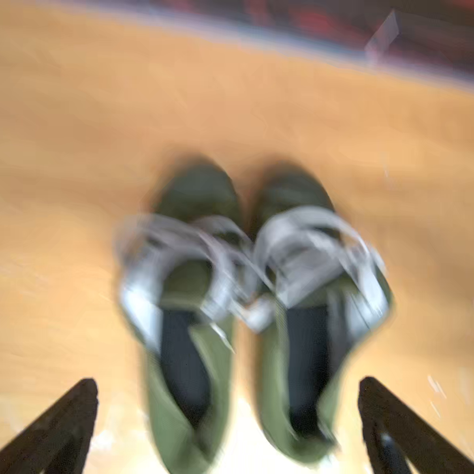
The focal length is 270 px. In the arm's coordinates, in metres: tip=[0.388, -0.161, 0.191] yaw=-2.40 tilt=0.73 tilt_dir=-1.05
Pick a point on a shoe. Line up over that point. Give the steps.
Shoe: at (195, 338)
Spot straight below the gripper: (189, 343)
Gap right in the picture ≈ 0.005 m
Gap up in the picture ≈ 0.004 m
Picture right, in the arm's axes = (cos(yaw), sin(yaw)) = (cos(-2.40), sin(-2.40)) = (-0.737, -0.675)
Picture up, in the arm's axes = (-sin(yaw), cos(yaw)) = (0.675, -0.737)
Move = gap right × picture right + gap up × picture up = 0.005 × (-0.737, -0.675) + 0.004 × (0.675, -0.737) = (-0.001, -0.006) m
New position = tip + move = (0.388, -0.161) + (-0.001, -0.006) = (0.387, -0.167) m
Distance to move = √((-0.001)² + (-0.006)²) = 0.006 m
Already lined up (within 0.02 m)? 0.006 < 0.02, so yes
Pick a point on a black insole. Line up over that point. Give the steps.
Black insole: at (185, 372)
Spot straight below the gripper: (189, 343)
Gap right in the picture ≈ -0.003 m
Gap up in the picture ≈ -0.022 m
Picture right, in the arm's axes = (cos(yaw), sin(yaw)) = (cos(-2.40), sin(-2.40)) = (-0.737, -0.675)
Picture up, in the arm's axes = (-sin(yaw), cos(yaw)) = (0.675, -0.737)
Move = gap right × picture right + gap up × picture up = -0.003 × (-0.737, -0.675) + (-0.022) × (0.675, -0.737) = (-0.013, 0.018) m
New position = tip + move = (0.388, -0.161) + (-0.013, 0.018) = (0.375, -0.143) m
Distance to move = √((-0.013)² + 0.018²) = 0.022 m
Already lined up (within 0.02 m)? 0.022 ≥ 0.02, so no
